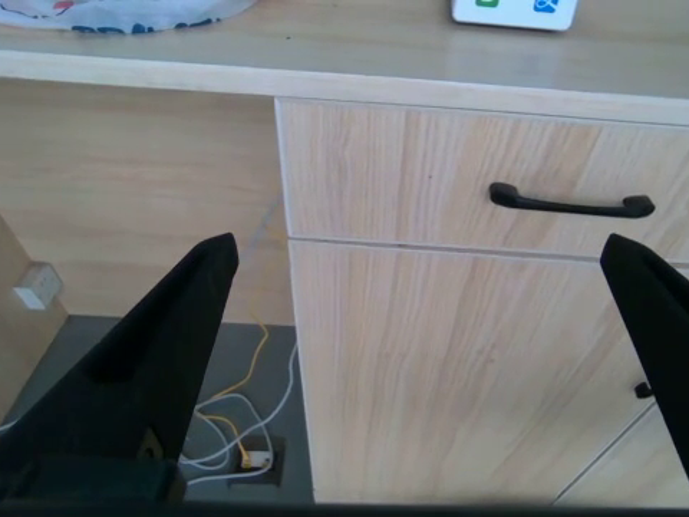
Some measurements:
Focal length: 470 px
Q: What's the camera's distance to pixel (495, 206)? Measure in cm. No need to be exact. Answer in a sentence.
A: Pixel (495, 206) sits 36 centimeters from the camera.
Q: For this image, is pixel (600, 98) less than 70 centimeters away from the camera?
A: Yes
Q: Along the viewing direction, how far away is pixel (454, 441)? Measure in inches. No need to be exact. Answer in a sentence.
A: In camera coordinates, pixel (454, 441) has a depth of 26 inches.
